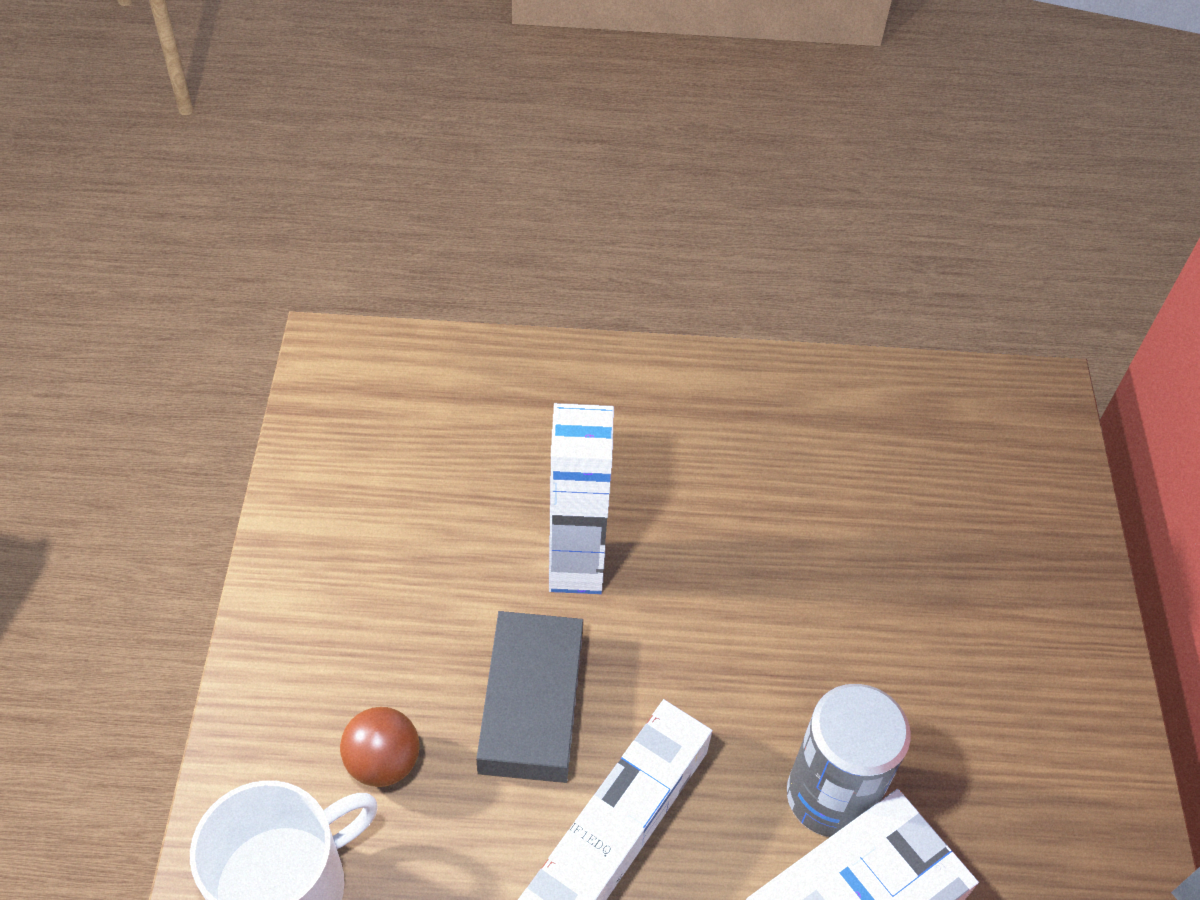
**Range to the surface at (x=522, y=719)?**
1008 millimetres.

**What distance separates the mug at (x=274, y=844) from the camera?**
972 millimetres.

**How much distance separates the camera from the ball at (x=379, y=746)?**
965 millimetres.

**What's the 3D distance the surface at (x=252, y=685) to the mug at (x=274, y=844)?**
130 millimetres.

